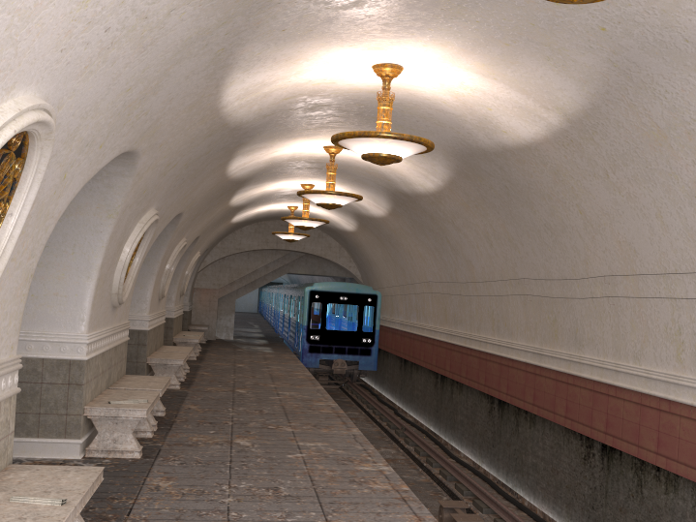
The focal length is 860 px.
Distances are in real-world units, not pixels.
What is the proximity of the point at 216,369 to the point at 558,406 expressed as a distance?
9468 mm

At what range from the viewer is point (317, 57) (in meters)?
7.85

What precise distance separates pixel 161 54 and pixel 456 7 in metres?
2.30

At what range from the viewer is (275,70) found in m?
7.87

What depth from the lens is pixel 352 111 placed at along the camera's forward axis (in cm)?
1054

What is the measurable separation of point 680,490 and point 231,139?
634 cm

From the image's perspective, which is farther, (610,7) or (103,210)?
(103,210)

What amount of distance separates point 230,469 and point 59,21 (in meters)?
5.46

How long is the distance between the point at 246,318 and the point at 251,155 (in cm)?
3990

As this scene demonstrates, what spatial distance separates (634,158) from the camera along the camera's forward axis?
24.6 feet

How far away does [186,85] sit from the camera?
6745 mm

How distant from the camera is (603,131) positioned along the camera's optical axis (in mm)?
7610

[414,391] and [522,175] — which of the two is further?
[414,391]

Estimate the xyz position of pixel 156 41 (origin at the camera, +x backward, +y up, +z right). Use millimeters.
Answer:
(-5289, 1317, -1147)

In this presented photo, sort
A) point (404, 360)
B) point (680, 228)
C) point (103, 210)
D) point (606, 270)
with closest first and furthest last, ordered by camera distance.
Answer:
1. point (680, 228)
2. point (103, 210)
3. point (606, 270)
4. point (404, 360)

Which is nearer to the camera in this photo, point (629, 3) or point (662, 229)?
point (629, 3)

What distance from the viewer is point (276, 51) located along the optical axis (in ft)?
23.7

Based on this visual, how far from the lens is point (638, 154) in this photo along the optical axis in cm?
740

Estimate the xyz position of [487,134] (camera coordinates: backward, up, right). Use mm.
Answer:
(-9682, 1433, 1577)

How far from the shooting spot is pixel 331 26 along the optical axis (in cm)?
694

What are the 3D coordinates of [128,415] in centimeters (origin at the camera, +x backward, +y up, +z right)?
(-869, -155, -219)

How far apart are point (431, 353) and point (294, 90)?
10.2 m

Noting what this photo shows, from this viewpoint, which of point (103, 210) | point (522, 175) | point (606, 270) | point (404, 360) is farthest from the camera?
point (404, 360)
